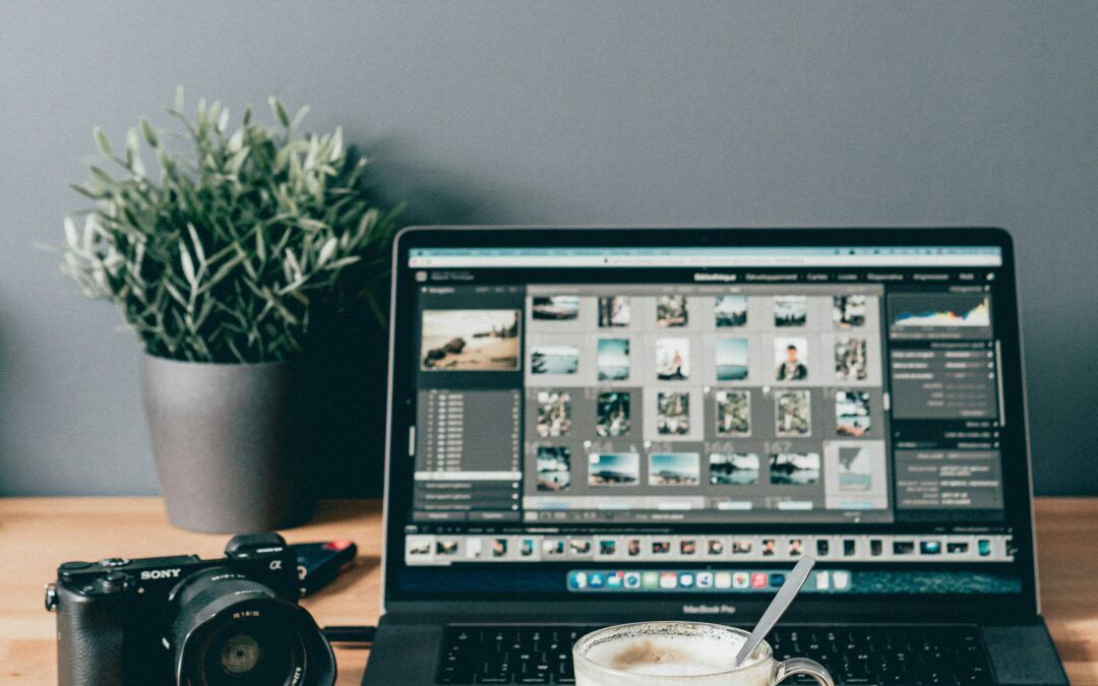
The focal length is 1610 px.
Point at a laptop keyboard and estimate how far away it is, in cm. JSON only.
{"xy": [786, 642], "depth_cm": 82.2}
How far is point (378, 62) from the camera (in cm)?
104.7
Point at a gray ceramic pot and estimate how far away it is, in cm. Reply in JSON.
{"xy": [225, 444], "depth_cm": 96.6}
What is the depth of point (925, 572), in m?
0.867
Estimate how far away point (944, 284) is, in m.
0.895
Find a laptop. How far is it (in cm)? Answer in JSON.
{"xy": [710, 451], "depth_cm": 89.1}
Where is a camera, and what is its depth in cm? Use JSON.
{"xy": [189, 621], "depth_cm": 75.1}
